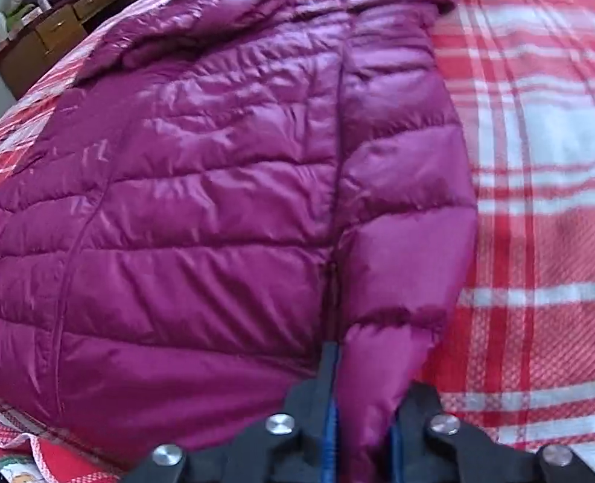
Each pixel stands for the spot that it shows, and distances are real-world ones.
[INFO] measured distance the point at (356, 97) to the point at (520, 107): 8.5cm
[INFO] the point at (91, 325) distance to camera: 15.5cm
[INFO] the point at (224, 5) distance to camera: 27.0cm
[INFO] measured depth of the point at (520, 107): 15.5cm
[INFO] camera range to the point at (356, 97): 16.8cm
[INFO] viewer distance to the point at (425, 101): 15.3cm
